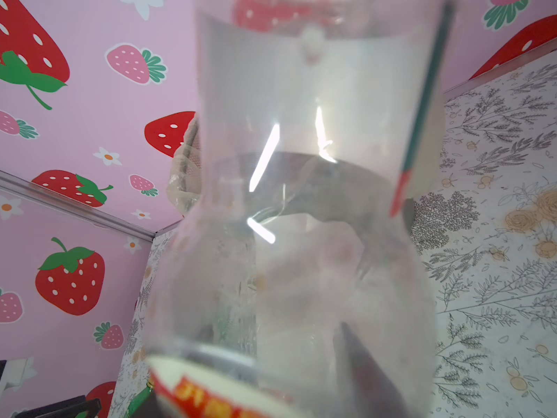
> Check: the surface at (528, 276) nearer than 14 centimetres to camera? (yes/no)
no
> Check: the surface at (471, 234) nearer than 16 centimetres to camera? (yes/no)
no
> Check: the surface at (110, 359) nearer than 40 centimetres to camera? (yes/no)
no
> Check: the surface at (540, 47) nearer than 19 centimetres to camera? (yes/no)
no
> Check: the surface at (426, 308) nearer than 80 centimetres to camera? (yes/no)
yes
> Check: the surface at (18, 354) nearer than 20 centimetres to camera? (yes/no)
no
